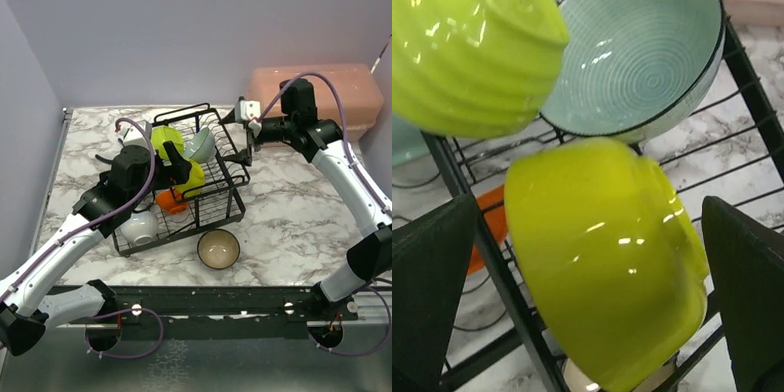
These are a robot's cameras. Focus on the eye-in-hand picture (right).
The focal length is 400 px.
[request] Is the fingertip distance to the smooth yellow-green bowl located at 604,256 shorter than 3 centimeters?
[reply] Yep.
